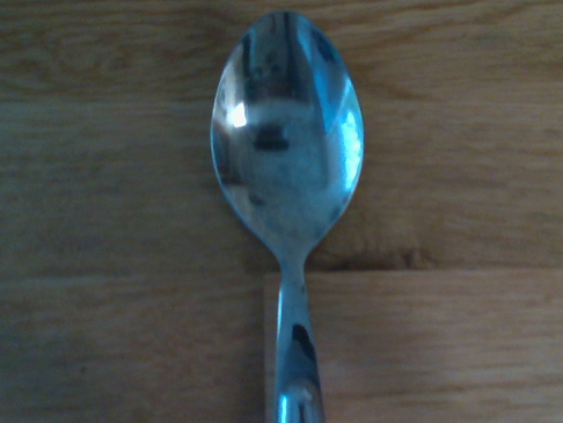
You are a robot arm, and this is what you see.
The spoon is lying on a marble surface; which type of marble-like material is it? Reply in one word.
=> Wood
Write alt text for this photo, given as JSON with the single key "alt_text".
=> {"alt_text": "A shiny metal spoon lying on a brown wooden surface, seen from above."}
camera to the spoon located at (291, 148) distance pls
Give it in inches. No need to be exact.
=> 8 inches or so.
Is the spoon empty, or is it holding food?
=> The spoon is empty.
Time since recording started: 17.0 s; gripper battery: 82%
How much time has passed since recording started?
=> 17.0 s
